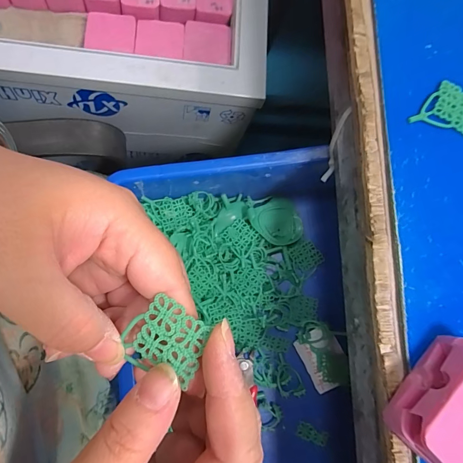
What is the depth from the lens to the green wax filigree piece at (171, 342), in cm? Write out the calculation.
Edges: (126, 327), (199, 366)
Real span across the view: about 3.1 cm
Span in pixels = sqrt((199 - 126)^2 + (366 - 327)^2) = 83 px
Focal length: about 340 px
Distance from the camera = focal length * real span / span in pixels = 340 * 3.1 / 83 = 12.7 cm
